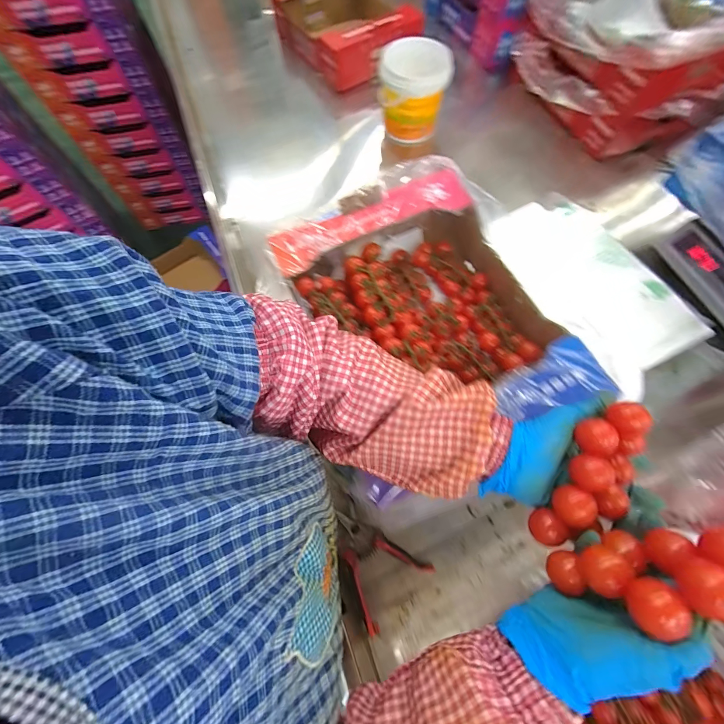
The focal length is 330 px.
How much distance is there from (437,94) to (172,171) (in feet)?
4.459

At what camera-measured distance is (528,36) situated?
0.873 meters

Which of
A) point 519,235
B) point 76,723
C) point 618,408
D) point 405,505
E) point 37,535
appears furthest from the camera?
point 519,235

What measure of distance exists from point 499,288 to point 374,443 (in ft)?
1.106

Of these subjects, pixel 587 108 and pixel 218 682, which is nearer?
pixel 218 682

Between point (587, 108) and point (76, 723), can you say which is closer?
point (76, 723)

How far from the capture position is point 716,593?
0.594 feet

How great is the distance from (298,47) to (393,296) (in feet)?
3.266

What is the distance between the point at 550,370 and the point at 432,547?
33.2 cm

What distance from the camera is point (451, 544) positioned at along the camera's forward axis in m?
0.514

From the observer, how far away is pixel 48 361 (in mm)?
111

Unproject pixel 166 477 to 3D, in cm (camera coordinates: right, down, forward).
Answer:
(-9.4, 5.5, 15.7)

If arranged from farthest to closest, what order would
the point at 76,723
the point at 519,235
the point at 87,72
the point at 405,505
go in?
the point at 87,72 > the point at 519,235 > the point at 405,505 > the point at 76,723

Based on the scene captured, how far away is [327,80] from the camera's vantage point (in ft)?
3.342

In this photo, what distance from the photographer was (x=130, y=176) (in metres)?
1.531

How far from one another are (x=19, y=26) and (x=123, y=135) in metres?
0.366

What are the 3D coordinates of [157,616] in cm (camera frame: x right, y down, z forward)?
(-8.0, 10.0, 12.8)

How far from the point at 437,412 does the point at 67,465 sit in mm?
214

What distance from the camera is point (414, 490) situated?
281 millimetres

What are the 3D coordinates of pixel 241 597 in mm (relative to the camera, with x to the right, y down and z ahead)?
(-61, 119, 166)

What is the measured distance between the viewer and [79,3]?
1015 millimetres

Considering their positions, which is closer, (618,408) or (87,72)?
(618,408)

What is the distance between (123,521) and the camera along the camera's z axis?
0.128 m
